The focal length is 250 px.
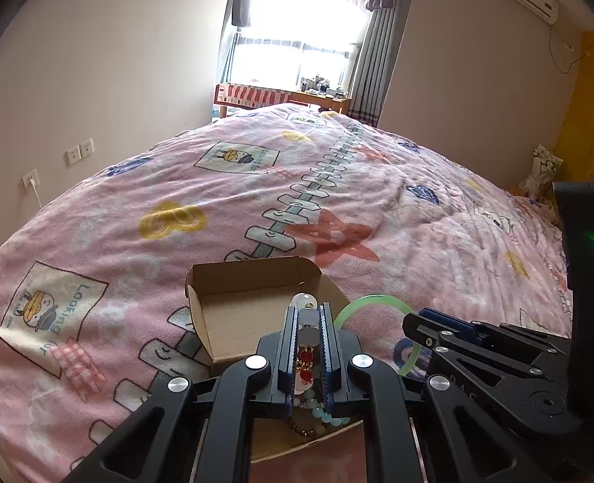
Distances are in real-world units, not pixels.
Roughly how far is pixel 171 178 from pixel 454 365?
0.584m

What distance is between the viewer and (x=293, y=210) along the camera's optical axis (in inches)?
18.72

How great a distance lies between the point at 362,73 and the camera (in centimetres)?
192.4

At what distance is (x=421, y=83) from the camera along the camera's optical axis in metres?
1.419

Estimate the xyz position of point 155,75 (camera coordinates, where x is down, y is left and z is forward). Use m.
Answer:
(-1.089, 0.922, 1.166)

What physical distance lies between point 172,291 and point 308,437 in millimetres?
245

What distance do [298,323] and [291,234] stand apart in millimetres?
326

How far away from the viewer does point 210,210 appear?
433 mm

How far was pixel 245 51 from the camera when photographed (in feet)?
7.376

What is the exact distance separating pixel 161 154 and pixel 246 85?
1688mm

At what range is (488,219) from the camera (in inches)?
28.17

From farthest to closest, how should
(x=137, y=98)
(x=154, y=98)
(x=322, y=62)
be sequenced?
(x=322, y=62) → (x=154, y=98) → (x=137, y=98)

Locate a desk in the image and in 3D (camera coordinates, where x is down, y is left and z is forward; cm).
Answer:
[283,97], at (-118.9, 11.7, 182.1)

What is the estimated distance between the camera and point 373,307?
340mm

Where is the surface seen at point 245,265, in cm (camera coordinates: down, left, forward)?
(3.0, 6.5, 31.5)

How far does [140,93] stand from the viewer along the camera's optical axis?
114.1cm

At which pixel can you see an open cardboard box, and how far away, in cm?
(247, 321), 27.5 cm

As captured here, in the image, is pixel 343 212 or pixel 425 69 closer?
pixel 343 212

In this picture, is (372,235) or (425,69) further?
(425,69)
